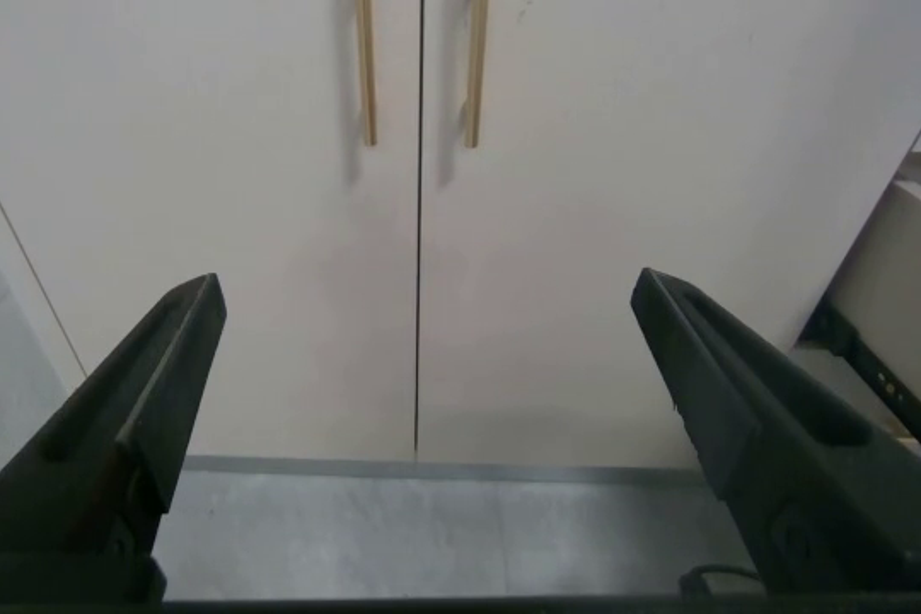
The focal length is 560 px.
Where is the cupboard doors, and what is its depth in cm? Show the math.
Position in the image: (614, 256)
Edges: (423, 234), (857, 234)
Apparent size = 857 - 423 = 434 px
Physical size ≈ 40.0 cm
Depth = focal length × physical size / apparent size = 560 × 40.0 / 434 = 51.6 cm
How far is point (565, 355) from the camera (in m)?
0.626
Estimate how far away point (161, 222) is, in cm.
53.7
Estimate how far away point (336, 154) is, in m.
0.484
